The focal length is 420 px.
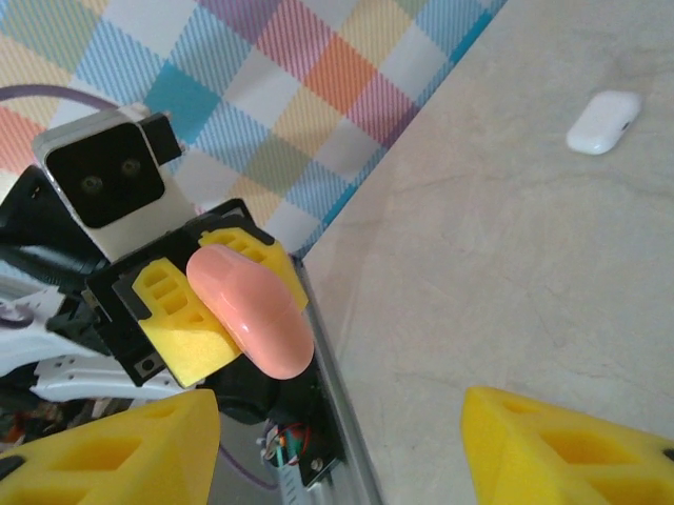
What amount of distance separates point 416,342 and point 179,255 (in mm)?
309

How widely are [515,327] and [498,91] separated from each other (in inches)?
12.40

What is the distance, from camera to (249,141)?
0.66 metres

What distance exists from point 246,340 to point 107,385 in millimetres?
353

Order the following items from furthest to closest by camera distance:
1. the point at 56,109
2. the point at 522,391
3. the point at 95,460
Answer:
the point at 56,109, the point at 522,391, the point at 95,460

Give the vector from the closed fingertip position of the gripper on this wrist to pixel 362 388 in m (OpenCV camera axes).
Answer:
(0.035, 0.123, 0.392)

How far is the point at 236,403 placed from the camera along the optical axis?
0.45m

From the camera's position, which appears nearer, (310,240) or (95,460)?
(95,460)

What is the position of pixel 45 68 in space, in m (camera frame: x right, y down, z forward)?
(-0.378, -0.244, 0.541)

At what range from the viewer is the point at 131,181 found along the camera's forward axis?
189 millimetres

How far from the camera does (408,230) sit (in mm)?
543

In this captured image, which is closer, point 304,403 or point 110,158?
point 110,158

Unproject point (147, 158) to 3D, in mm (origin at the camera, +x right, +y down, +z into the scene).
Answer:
(-85, -44, 189)

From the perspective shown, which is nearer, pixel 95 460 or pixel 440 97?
pixel 95 460

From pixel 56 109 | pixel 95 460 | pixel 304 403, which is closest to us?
pixel 95 460

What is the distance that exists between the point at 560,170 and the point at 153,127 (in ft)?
1.21

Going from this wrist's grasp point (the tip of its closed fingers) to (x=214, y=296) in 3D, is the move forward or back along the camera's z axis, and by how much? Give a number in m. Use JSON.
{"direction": "forward", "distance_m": 0.045}

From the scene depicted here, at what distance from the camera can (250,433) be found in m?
0.63

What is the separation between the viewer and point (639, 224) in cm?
32.1

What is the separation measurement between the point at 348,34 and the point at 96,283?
1.839 ft

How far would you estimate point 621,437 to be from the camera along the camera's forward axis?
6.6 centimetres

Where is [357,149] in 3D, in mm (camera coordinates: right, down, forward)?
(44, -180, 716)

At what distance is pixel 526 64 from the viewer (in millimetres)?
501

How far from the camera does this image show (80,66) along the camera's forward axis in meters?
0.55

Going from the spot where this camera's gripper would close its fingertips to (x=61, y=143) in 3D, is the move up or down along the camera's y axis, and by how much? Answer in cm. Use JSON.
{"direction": "up", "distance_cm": 8.0}

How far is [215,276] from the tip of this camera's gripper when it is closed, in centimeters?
6.7

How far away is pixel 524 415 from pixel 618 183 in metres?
0.35
